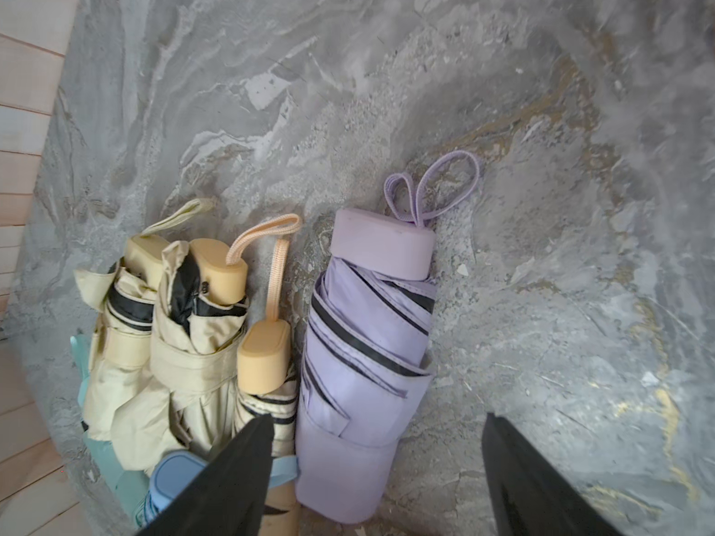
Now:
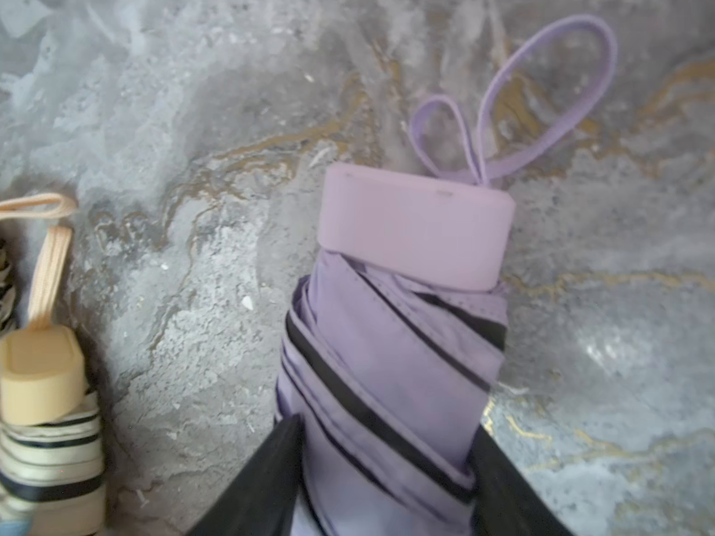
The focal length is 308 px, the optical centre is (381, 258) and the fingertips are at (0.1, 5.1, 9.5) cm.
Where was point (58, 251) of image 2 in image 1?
[279, 262]
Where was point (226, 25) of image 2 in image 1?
[440, 52]
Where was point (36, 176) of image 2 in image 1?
[270, 206]
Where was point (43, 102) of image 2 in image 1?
[279, 149]
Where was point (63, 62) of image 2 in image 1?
[298, 115]
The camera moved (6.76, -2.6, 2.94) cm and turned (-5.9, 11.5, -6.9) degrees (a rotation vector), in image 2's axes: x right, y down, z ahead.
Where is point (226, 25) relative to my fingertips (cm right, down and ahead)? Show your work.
Same point in image 1: (440, 52)
Lens distortion: small
With the camera's turn undone = (440, 52) rotated by (5.9, -11.5, 6.9) degrees = (407, 15)
Shift in x = 407 − 226 = 181 px
Pixels from centre = 407 − 381 = 26 px
Depth = (focal length × move right − pixels from centre × move ahead) ÷ shift = (308 × 6.76 − 26 × 2.94) ÷ 181 = (2082.08 − 76.44) ÷ 181 = 2005.64 ÷ 181 = 11.1 cm
Right of the camera ≈ -5.5 cm
Down from the camera ≈ -7.9 cm
Offset = (right, down, depth) − fingertips = (-5.5, -7.9, 11.1) − (0.1, 5.1, 9.5) = (-5.6, -13.0, 1.6) cm
Would closing now pinch that exact spot? no
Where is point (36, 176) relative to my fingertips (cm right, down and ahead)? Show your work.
Same point in image 1: (270, 206)
Lens distortion: small
With the camera's turn undone = (270, 206) rotated by (5.9, -11.5, 6.9) degrees = (200, 147)
Shift in x = 200 − 36 = 164 px
Pixels from centre = 200 − 381 = -181 px
Depth = (focal length × move right − pixels from centre × move ahead) ÷ shift = (308 × 6.76 − (-181) × 2.94) ÷ 164 = (2082.08 − (-532.14)) ÷ 164 = 2614.22 ÷ 164 = 15.9 cm
Right of the camera ≈ -17.8 cm
Down from the camera ≈ -4.0 cm
Offset = (right, down, depth) − fingertips = (-17.8, -4.0, 15.9) − (0.1, 5.1, 9.5) = (-17.9, -9.1, 6.4) cm
Would closing now pinch that exact spot? no
